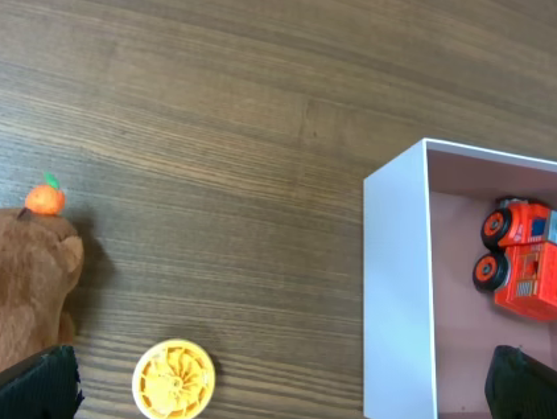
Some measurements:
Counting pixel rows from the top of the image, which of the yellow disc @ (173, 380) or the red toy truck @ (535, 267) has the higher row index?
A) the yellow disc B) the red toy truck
A) the yellow disc
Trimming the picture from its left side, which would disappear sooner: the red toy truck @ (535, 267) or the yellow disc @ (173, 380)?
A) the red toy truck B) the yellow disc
B) the yellow disc
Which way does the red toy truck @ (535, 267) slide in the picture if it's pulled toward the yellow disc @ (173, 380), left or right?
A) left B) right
A) left
